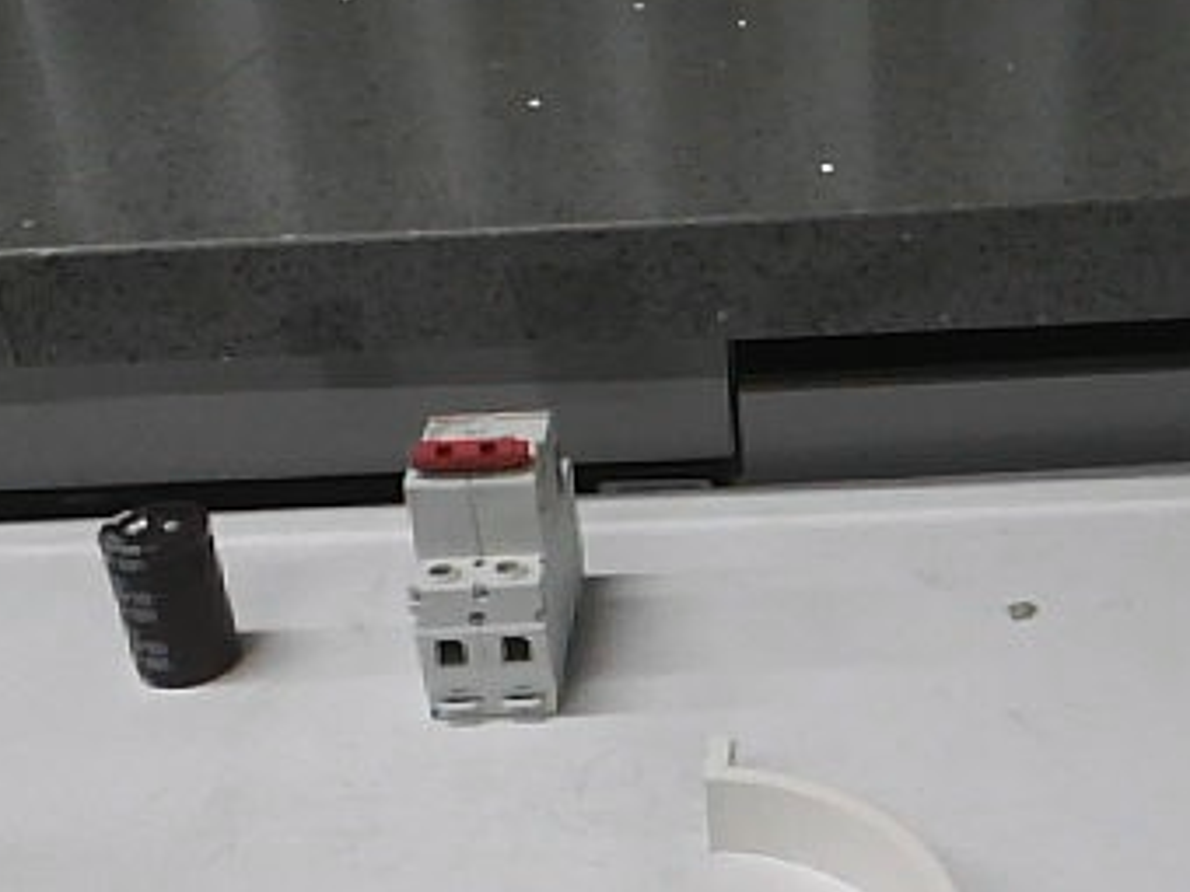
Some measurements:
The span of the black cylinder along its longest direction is 52 mm.
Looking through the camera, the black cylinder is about 470 mm away.
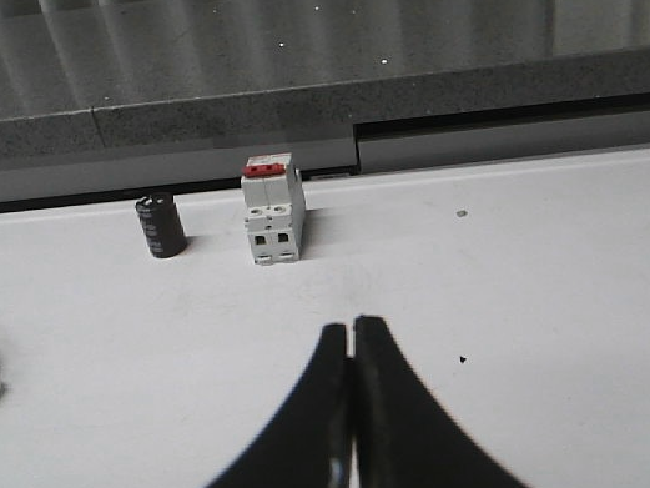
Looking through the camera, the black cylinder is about 474 mm away.
